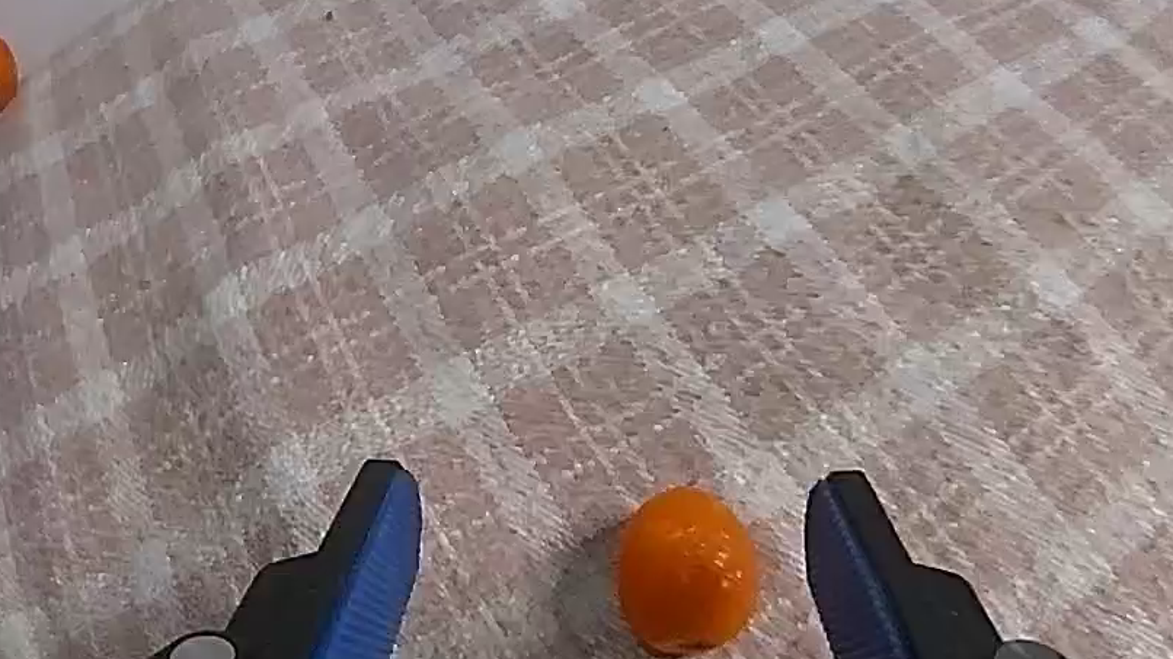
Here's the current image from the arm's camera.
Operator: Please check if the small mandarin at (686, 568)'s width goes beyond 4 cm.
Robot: Nope
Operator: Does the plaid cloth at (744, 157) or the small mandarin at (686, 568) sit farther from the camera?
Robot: The plaid cloth
